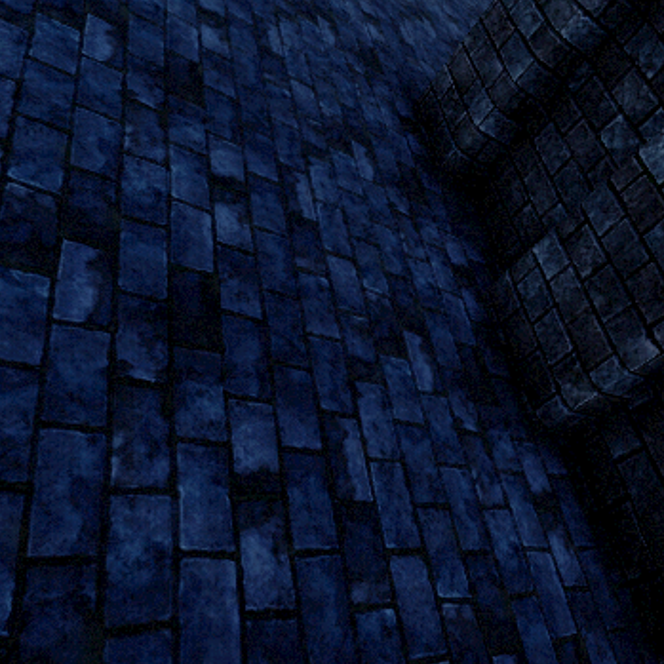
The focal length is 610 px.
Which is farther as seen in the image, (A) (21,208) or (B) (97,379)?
(A) (21,208)

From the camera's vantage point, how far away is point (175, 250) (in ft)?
8.26

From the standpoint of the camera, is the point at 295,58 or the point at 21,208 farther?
the point at 295,58

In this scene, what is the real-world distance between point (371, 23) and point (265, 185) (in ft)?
10.0

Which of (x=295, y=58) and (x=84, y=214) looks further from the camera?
(x=295, y=58)

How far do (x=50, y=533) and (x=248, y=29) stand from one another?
3.35 meters

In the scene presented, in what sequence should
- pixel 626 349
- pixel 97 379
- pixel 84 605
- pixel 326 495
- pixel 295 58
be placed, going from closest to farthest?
pixel 84 605
pixel 97 379
pixel 326 495
pixel 626 349
pixel 295 58

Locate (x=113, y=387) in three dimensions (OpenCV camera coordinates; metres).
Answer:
(-0.67, 0.18, 2.02)

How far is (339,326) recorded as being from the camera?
9.07ft

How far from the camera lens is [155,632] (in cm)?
164

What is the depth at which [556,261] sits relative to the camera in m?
3.21

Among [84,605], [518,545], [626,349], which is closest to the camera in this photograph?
[84,605]

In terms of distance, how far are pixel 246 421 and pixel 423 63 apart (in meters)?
4.47

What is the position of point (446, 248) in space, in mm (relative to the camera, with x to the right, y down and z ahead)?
(729, -516, 3743)

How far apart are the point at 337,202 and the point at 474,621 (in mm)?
2196

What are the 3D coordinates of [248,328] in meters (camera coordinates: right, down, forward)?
(-0.31, -0.01, 2.47)

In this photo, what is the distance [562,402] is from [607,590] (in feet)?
3.01

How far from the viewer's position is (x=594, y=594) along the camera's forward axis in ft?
8.51

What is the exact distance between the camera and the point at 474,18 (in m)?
7.73

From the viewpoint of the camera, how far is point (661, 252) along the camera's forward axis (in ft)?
8.78

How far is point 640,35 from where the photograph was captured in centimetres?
339

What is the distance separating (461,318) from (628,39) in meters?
1.95

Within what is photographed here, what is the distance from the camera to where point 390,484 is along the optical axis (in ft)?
7.76
